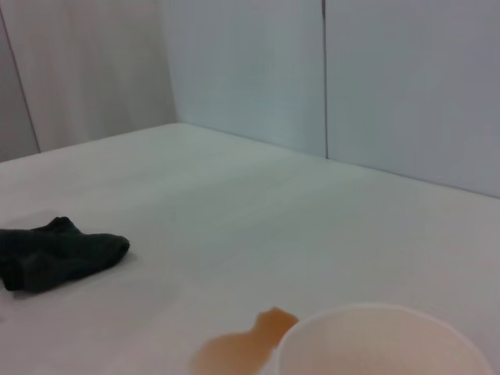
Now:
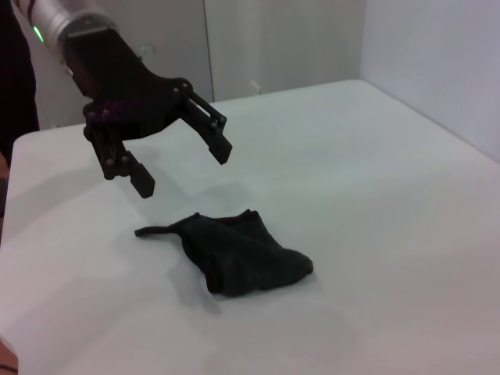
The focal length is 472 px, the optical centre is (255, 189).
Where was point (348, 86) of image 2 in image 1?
[167, 128]
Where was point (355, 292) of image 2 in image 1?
[178, 258]
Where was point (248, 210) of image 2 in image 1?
[56, 218]
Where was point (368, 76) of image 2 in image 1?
[184, 118]
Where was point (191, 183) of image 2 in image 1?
out of view
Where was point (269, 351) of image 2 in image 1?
[81, 323]
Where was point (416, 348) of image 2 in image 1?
[239, 280]
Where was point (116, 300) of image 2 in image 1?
out of view
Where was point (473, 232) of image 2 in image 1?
[285, 195]
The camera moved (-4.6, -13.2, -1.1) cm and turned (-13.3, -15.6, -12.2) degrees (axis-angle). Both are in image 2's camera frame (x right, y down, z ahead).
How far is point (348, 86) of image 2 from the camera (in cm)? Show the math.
Match in image 1: (167, 128)
Lens distortion: small
Without the rotation = (167, 128) rotated by (13.3, 15.6, 12.2) degrees = (323, 8)
Shift in y = 8 − 86 = -78 px
Pixels from centre = 8 − 189 = -181 px
Depth = (focal length × move down − pixels from centre × move ahead) ÷ shift = (472 × (-13.2) − (-181) × (-1.1)) ÷ (-78) = (-6230.4 − 199.1) ÷ (-78) = -6429.5 ÷ (-78) = 82.4 cm
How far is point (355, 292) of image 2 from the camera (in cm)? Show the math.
Match in image 1: (178, 258)
Lens distortion: small
Without the rotation = (178, 258) rotated by (13.3, 15.6, 12.2) degrees = (306, 144)
Shift in y = 144 − 292 = -148 px
Pixels from centre = 144 − 189 = -45 px
Depth = (focal length × move down − pixels from centre × move ahead) ÷ shift = (472 × (-13.2) − (-45) × (-1.1)) ÷ (-148) = (-6230.4 − 49.5) ÷ (-148) = -6279.9 ÷ (-148) = 42.4 cm
